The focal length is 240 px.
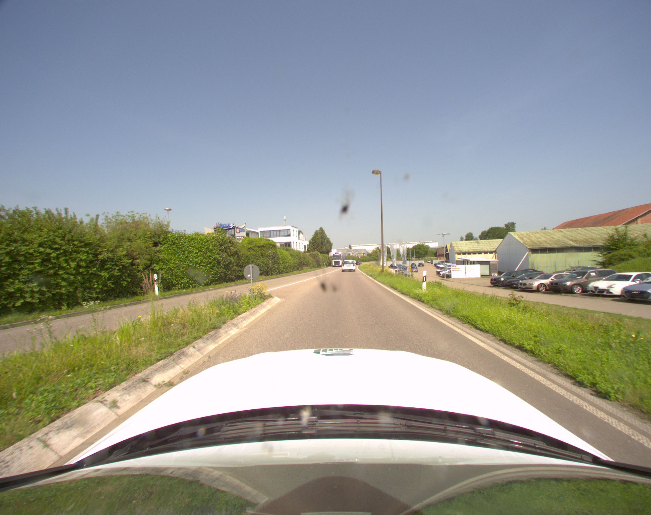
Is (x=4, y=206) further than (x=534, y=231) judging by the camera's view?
No

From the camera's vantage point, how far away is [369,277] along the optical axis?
65.8 feet

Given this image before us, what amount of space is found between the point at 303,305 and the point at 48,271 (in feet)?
28.6

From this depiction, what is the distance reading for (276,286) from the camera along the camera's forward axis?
1478 cm

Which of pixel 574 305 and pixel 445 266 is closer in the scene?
pixel 574 305

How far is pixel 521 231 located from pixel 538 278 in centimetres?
2794

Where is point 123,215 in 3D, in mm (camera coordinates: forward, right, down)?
(13468, -11415, -2202)

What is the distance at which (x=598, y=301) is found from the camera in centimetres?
1456

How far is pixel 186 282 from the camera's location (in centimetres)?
1421

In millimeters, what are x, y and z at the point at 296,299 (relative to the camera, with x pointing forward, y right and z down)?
(9245, -1272, 1636)

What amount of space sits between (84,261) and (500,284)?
104 ft

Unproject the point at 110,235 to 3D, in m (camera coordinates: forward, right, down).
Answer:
(12.50, -11.25, -1.04)

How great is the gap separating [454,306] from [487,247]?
265ft

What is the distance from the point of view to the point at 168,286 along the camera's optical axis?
13.1m

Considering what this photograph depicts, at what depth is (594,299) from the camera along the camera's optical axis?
15.3 metres

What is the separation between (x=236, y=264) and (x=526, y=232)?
49051 mm

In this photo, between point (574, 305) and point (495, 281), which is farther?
point (495, 281)

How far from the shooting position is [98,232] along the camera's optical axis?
33.2 ft

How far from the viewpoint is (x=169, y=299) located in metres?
11.5

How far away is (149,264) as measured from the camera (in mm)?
12738

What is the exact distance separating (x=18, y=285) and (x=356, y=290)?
1174 centimetres

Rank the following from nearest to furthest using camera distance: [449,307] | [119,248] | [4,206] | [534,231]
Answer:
[449,307], [4,206], [119,248], [534,231]

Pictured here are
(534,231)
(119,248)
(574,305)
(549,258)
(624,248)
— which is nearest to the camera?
(119,248)
